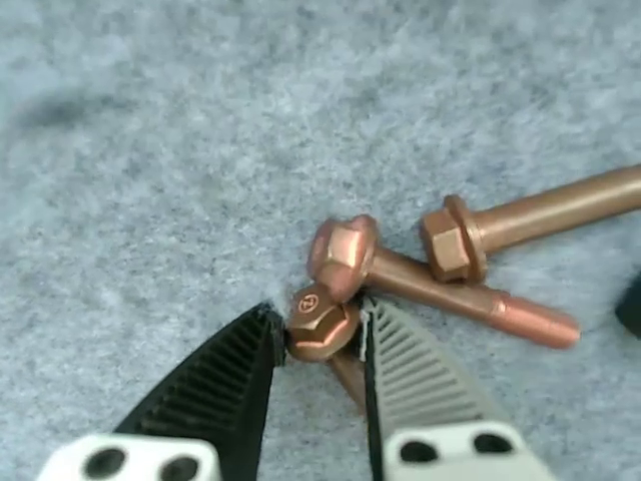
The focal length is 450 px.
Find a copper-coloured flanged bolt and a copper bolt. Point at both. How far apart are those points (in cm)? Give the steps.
Copper-coloured flanged bolt: pixel (459, 235), depth: about 10.0 cm
Copper bolt: pixel (346, 261), depth: about 10.0 cm
Offset across the image: about 2.6 cm
Depth offset = 10.0 - 10.0 = 0.0 cm
Total distance = sqrt(offset across the image^2 + depth offset^2) = sqrt(2.6^2 + 0.0^2) = 2.6 cm
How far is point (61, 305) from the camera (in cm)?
12.1
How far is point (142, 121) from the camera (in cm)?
9.7
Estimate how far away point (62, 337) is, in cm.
12.7
